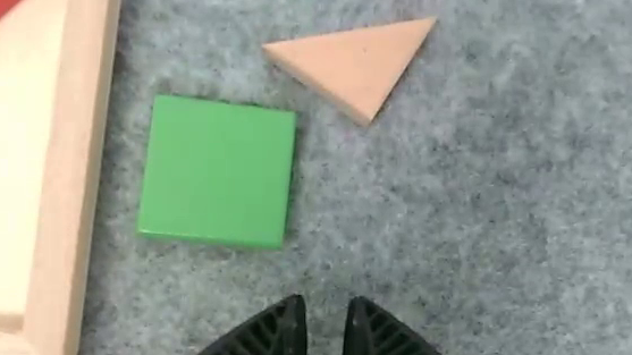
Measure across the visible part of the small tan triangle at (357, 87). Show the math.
Actual size: about 2.4 cm
Edges: (348, 29), (363, 124)
Apparent size = sqrt((363 - 348)^2 + (124 - 29)^2) = 96 px
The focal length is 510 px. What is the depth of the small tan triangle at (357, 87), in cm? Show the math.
Distance = focal length * actual size / apparent size = 510 * 2.4 / 96 = 12.8 cm
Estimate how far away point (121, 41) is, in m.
0.130
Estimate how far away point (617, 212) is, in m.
0.145
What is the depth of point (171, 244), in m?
0.129
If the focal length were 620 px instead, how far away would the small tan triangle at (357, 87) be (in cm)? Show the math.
Distance = focal length * actual size / apparent size = 620 * 2.4 / 96 = 15.5 cm
